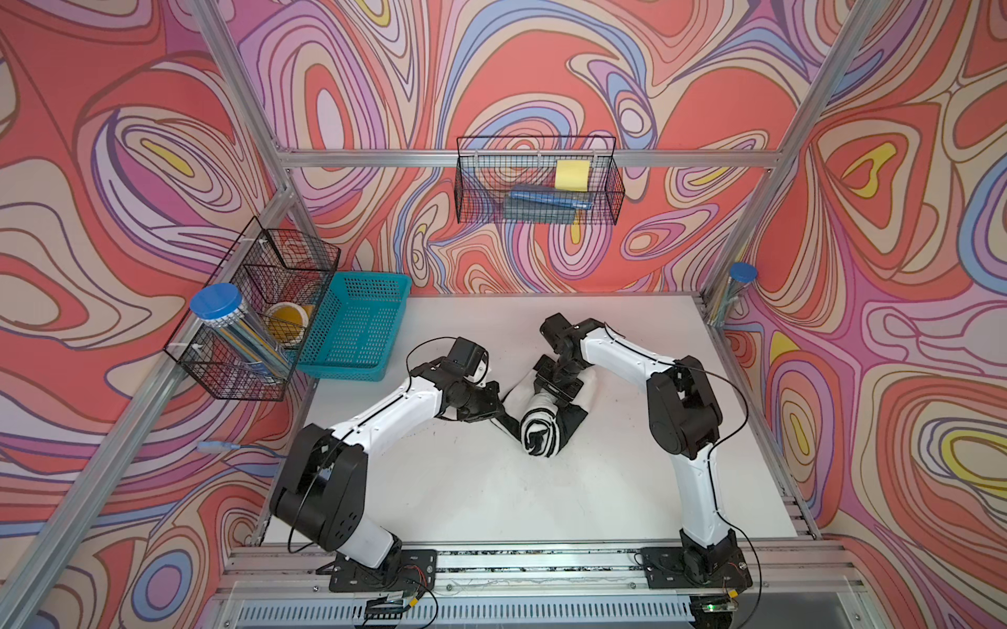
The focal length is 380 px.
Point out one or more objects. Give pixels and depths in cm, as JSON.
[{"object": "blue lid clear jar", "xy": [219, 306], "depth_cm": 57.4}, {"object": "blue pen in basket", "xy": [537, 197], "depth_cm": 89.4}, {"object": "blue cap tube on frame", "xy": [741, 275], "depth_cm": 103.7}, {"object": "aluminium rail front", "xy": [552, 572], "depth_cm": 76.0}, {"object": "yellow sticky note pad", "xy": [570, 175], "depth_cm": 90.9}, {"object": "yellow white cup", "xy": [287, 324], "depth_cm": 71.6}]
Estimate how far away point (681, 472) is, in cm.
60.9
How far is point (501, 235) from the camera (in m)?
1.11
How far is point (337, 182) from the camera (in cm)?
96.8
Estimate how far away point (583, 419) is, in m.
0.94
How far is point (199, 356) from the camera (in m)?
0.65
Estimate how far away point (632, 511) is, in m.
0.82
